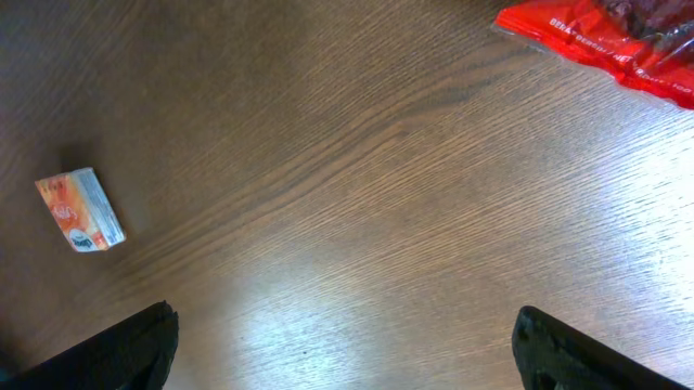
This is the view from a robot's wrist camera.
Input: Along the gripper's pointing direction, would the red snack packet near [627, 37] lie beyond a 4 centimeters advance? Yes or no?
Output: yes
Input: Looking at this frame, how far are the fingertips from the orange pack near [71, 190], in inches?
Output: 12.6 inches
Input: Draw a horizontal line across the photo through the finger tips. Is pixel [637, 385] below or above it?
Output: below
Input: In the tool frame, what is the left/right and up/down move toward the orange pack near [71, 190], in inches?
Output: 9.4 inches to the left and 2.1 inches down
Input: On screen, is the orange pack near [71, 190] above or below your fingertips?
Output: above
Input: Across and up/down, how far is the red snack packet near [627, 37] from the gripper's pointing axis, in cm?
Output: 10.6 centimeters to the right and 7.0 centimeters up
